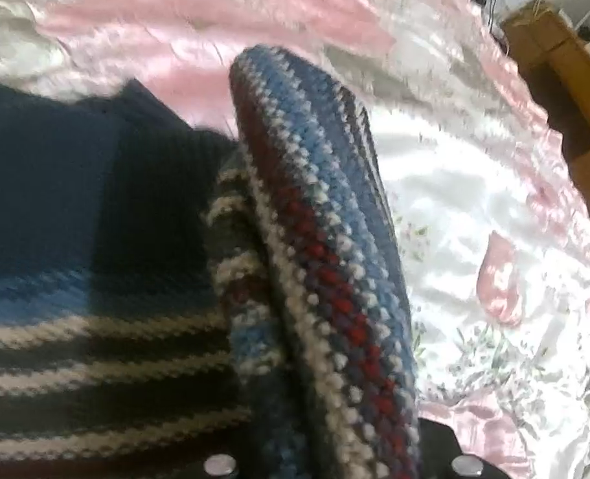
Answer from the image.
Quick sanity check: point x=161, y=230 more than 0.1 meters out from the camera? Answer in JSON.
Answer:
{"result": true}
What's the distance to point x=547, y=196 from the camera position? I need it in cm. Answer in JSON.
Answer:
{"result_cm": 48.0}
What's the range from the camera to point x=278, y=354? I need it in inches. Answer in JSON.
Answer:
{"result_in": 3.5}
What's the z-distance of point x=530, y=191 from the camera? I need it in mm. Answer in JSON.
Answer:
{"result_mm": 431}
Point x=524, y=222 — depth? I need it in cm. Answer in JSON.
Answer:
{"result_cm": 37.6}
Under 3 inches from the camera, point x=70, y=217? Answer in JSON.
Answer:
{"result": false}
